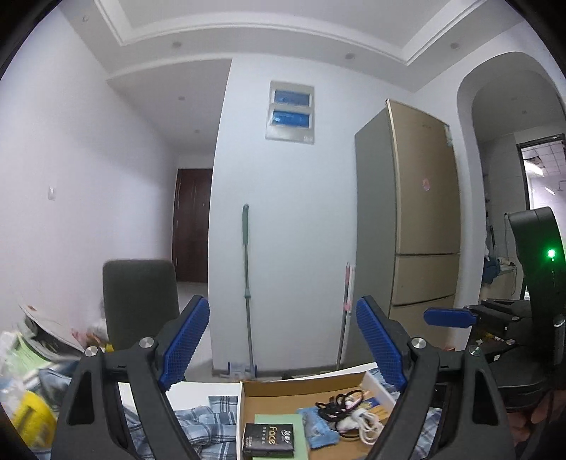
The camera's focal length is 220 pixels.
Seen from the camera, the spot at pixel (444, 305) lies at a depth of 0.98 m.
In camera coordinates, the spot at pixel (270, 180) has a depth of 1.34 m.
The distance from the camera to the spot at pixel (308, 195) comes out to 1.37 m.
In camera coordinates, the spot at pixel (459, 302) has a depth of 1.13 m.
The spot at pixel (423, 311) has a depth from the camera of 0.95 m.
